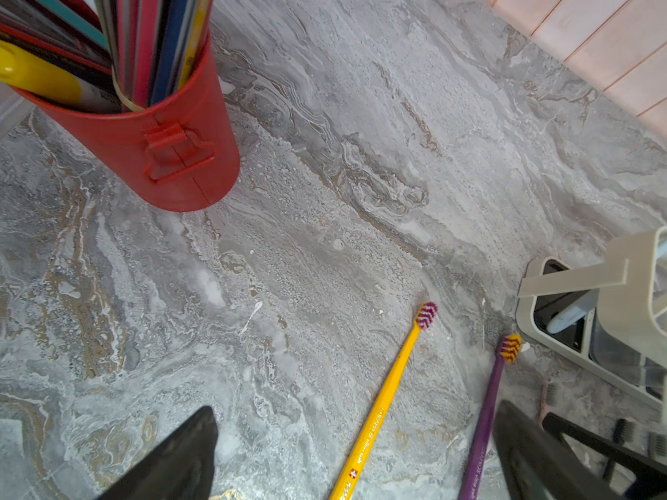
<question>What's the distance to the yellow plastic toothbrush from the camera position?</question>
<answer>219 mm</answer>
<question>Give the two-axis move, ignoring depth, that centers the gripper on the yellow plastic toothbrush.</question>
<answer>0 mm to the right, then 147 mm down</answer>
